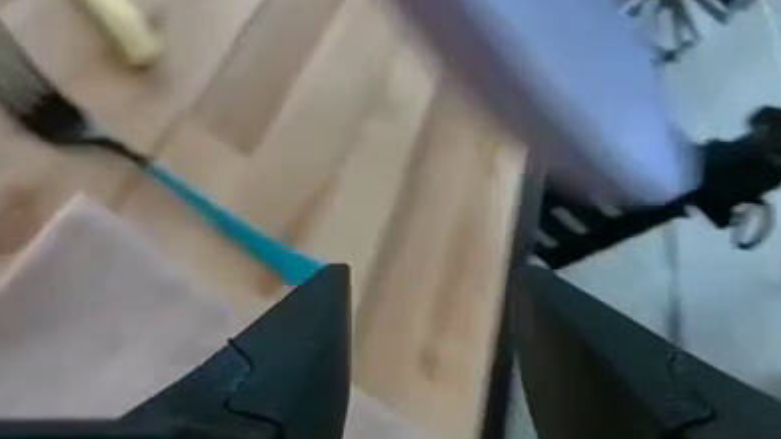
Would a 400 mm advance of the TCP along its approach vector fall short of the blue handle near (x=264, y=252)?
(a) No
(b) Yes
a
Left of the end effector or right of it, where's the blue handle near (x=264, y=252)?
(a) right
(b) left
b
